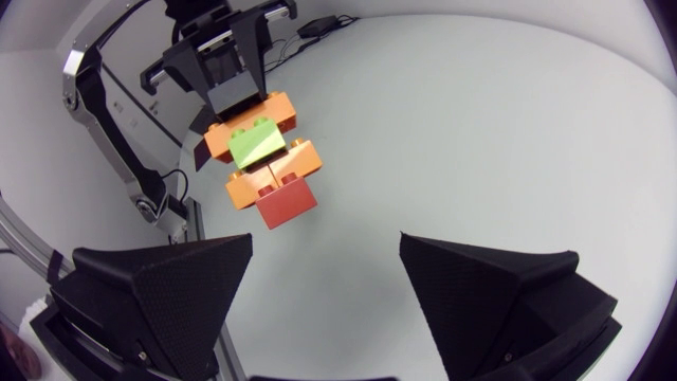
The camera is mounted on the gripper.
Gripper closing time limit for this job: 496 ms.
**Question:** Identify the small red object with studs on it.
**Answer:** It is a red toy building brick.

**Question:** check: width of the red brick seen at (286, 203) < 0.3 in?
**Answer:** no

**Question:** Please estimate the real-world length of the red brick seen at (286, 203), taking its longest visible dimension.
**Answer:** Around 1.2 in long.

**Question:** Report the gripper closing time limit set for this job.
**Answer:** The gripper closing time limit is 496 ms.

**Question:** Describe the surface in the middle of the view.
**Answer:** A smooth, pale grey-white surface.

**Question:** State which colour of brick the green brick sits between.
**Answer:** The green brick sits between orange bricks.

